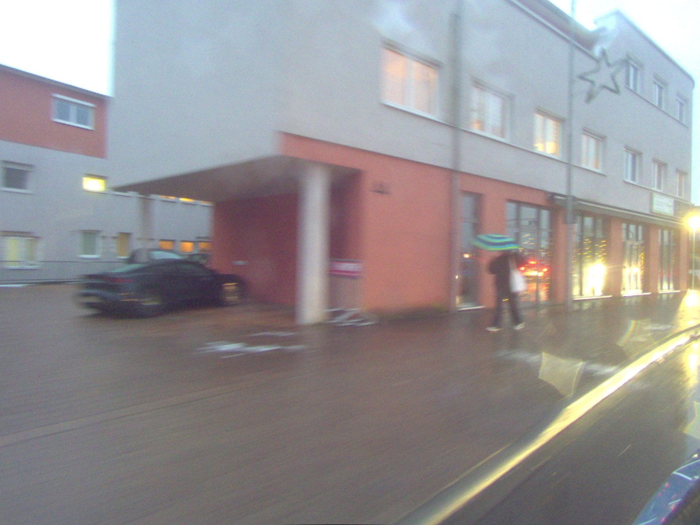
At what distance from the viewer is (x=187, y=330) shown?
7.50m

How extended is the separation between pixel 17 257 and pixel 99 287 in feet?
54.5

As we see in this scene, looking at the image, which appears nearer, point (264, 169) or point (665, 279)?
point (264, 169)

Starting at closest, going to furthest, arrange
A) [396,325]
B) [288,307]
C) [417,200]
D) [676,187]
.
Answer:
[396,325] < [417,200] < [288,307] < [676,187]

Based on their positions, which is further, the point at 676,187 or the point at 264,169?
the point at 676,187

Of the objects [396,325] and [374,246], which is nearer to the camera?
[396,325]

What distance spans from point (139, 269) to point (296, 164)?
4.17 m

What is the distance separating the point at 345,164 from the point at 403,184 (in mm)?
1586

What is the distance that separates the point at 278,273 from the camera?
1228cm

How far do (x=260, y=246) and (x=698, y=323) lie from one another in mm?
10884

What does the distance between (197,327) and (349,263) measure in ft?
9.96

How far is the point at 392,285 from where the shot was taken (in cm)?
930

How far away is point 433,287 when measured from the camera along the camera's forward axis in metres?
10.1

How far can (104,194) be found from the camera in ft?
78.7

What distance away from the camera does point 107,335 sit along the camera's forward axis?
713cm

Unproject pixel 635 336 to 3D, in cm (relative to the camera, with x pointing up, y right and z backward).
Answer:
(-129, 519, -806)

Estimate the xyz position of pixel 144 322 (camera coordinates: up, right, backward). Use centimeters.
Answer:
(-114, -405, -847)

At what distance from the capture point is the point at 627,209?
1627cm

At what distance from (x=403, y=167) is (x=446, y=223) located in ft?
5.94

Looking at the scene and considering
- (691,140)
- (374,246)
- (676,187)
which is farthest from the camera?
(691,140)

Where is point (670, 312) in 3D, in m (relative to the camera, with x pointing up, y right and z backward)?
(-1.28, 8.61, -11.93)

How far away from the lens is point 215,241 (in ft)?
46.2

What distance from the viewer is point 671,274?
68.3 feet
